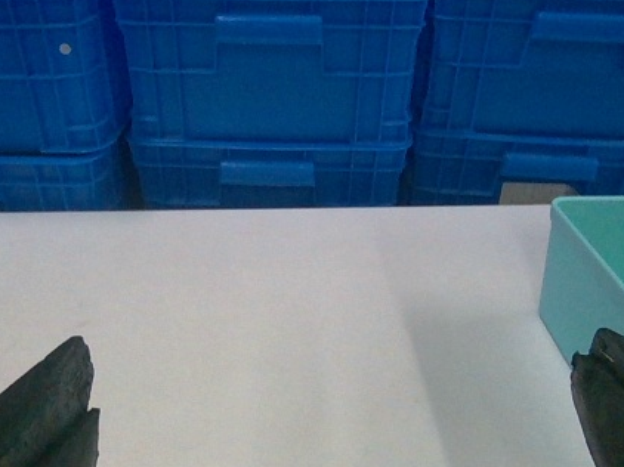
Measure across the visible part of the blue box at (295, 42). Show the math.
Real span ≈ 28.8 cm
Edges: (126, 42), (416, 42)
Apparent span = 416 − 126 = 290 px
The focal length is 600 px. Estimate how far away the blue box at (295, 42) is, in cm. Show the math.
Depth = focal length × real span / apparent span = 600 × 28.8 / 290 = 59.6 cm
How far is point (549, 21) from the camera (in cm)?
59.9
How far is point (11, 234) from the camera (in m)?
0.584
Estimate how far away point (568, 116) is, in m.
0.665
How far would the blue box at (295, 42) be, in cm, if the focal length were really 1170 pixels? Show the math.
Depth = focal length × real span / apparent span = 1170 × 28.8 / 290 = 116.2 cm
